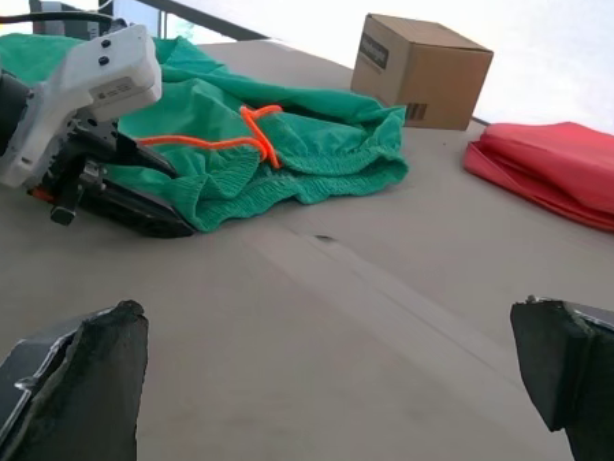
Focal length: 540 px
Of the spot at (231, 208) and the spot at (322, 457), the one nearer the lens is the spot at (322, 457).
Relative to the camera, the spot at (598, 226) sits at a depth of 49.5 cm.
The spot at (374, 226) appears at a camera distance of 42.0 cm.
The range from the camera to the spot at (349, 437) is 23.9 cm.
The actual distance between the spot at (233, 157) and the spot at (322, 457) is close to 25.0 cm.
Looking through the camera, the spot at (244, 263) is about 34.7 cm away.
